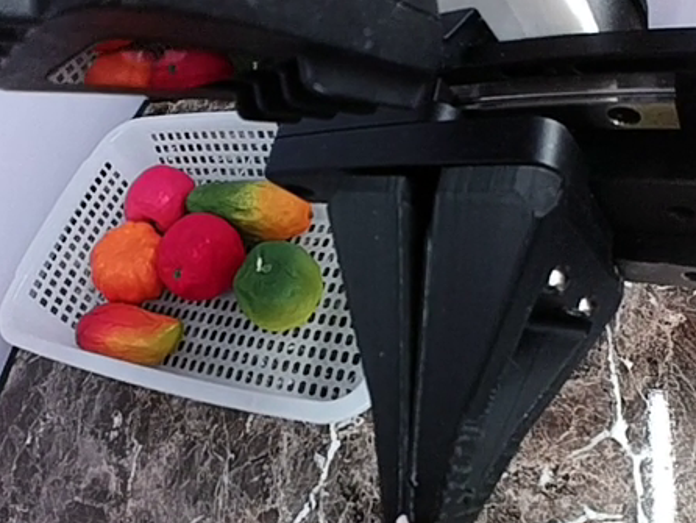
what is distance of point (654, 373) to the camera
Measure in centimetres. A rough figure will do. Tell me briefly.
From the lens, point (654, 373) is about 37cm away.
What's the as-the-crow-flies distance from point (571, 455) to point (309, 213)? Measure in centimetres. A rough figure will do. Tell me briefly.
Point (309, 213) lies at a distance from point (571, 455) of about 31cm.
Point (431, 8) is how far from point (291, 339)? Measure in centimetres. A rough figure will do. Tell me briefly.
distance from point (291, 339) to point (431, 8) is roughly 41cm
